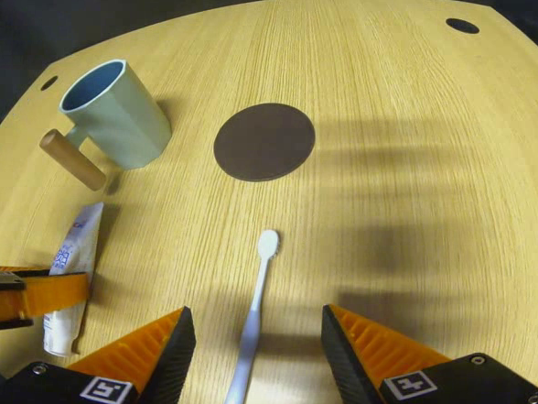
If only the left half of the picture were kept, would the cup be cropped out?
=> No
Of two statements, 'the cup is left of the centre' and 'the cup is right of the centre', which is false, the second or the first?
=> The second
